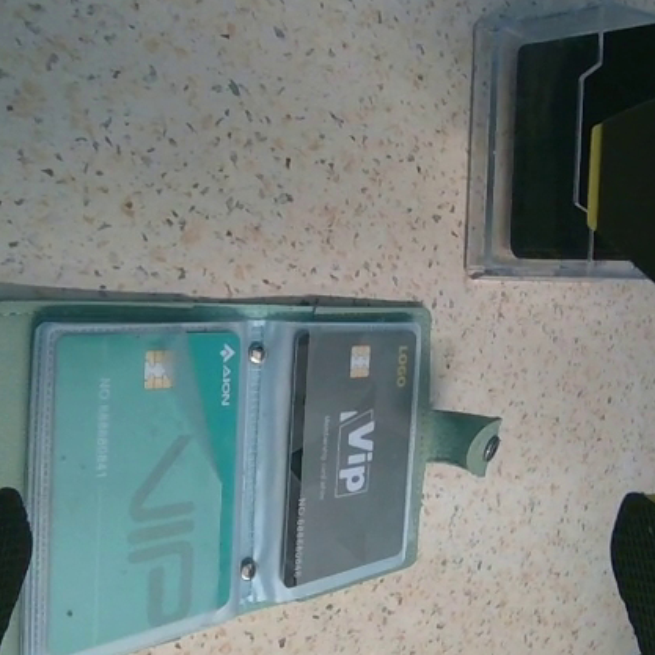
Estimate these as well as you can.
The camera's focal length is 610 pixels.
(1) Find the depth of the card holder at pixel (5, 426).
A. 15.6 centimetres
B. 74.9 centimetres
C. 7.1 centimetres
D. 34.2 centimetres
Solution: A.
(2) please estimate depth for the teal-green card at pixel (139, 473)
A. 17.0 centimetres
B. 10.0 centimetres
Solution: A.
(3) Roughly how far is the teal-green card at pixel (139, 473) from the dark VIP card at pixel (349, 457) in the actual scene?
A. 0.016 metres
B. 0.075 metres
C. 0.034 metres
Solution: B.
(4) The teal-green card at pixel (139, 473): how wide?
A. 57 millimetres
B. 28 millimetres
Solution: A.
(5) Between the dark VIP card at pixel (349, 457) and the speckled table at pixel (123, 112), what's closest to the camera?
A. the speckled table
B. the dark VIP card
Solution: A.
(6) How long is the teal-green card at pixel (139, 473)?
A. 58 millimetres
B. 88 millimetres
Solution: B.
